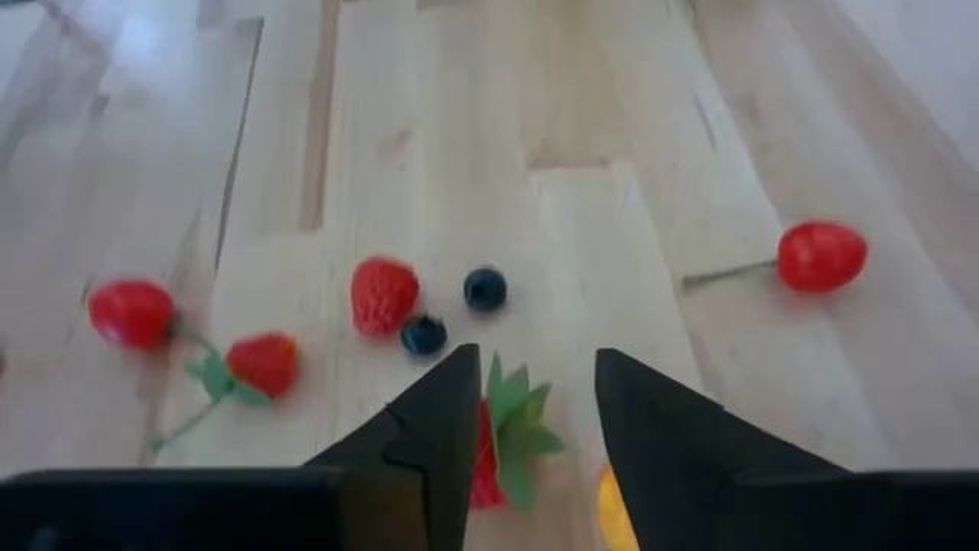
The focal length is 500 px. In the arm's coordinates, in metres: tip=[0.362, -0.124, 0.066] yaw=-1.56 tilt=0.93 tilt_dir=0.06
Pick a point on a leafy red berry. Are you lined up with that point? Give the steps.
Leafy red berry: pixel (493, 444)
Going straight down, the gripper lands at: (538, 432)
Error right in the picture: about -0.014 m
Error up in the picture: about -0.006 m
Picture right, in the arm's axes = (cos(yaw), sin(yaw)) = (cos(-1.56), sin(-1.56)) = (0.011, -1.000)
Picture up, in the arm's axes = (-sin(yaw), cos(yaw)) = (1.000, 0.011)
Move = error right * picture right + error up * picture up = -0.014 * (0.011, -1.000) + (-0.006) * (1.000, 0.011) = (-0.006, 0.014) m
Target = tip + move = (0.362, -0.124) + (-0.006, 0.014) = (0.356, -0.110) m
Length of the move = sqrt((-0.006)^2 + 0.014^2) = 0.015 m
Lined up (within 0.02 m)? 0.015 < 0.02, so yes
